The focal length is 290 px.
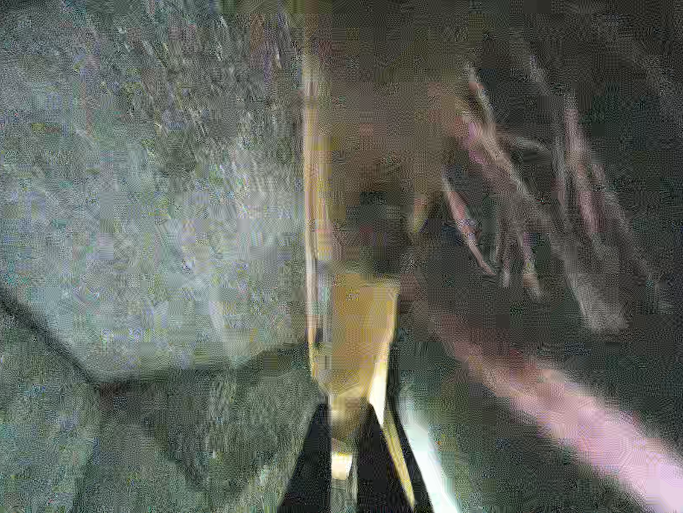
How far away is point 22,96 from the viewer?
0.117 m

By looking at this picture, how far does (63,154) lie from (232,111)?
0.076 metres

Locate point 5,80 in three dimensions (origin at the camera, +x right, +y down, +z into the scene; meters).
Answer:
(-0.133, -0.065, 0.114)

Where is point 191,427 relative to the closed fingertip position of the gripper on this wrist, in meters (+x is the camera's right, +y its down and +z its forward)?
(-0.099, 0.054, 0.094)

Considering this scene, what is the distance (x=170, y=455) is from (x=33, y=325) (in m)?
0.105

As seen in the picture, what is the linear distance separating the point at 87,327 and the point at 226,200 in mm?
113

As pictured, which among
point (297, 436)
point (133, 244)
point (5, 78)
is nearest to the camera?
point (5, 78)

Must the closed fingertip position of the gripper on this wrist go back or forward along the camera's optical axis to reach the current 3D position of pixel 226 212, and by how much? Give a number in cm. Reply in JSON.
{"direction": "forward", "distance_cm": 6.8}

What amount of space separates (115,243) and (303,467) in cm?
15.1

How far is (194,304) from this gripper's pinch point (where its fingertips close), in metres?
0.134

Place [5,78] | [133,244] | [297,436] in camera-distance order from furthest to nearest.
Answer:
[297,436], [133,244], [5,78]

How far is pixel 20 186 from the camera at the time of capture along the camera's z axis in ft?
0.429

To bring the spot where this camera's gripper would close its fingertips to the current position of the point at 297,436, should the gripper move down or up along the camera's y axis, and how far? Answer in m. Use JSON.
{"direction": "down", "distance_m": 0.060}

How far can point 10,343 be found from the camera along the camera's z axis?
15.1 cm

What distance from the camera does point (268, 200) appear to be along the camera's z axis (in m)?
0.167

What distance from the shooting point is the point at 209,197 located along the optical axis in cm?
15.7

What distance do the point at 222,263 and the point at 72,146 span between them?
0.084m

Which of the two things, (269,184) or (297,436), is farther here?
(297,436)

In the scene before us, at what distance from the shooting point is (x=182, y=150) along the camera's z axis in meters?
0.142

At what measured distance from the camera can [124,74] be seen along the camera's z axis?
12.2 centimetres

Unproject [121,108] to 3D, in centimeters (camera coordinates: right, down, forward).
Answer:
(-9.8, -6.1, 12.7)

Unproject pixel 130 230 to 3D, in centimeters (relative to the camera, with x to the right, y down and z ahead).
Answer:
(-11.3, -1.3, 15.4)

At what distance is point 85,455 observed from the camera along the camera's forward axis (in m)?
0.173

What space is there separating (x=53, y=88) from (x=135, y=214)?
0.056m

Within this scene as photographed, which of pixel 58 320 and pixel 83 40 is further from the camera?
pixel 58 320

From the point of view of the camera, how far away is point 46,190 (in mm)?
134
